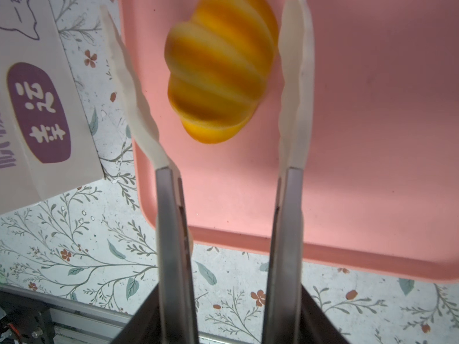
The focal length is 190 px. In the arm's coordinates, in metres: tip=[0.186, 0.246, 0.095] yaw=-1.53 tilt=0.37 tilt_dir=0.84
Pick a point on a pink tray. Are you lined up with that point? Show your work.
Pink tray: pixel (406, 187)
Spot straight below the gripper: (252, 211)
Offset right in the image ≈ 0.109 m
Offset up in the image ≈ 0.028 m
Image right, in the arm's axes = (cos(yaw), sin(yaw)) = (cos(-1.53), sin(-1.53)) = (0.041, -0.999)
Image up, in the arm's axes = (-sin(yaw), cos(yaw)) = (0.999, 0.041)
Move = offset right × image right + offset up × image up = 0.109 × (0.041, -0.999) + 0.028 × (0.999, 0.041) = (0.032, -0.108) m
Goal = tip + move = (0.186, 0.246) + (0.032, -0.108) = (0.218, 0.138) m
Length of the move = √(0.032² + (-0.108)²) = 0.113 m
Lined up (within 0.02 m)? 0.113 ≥ 0.02, so no
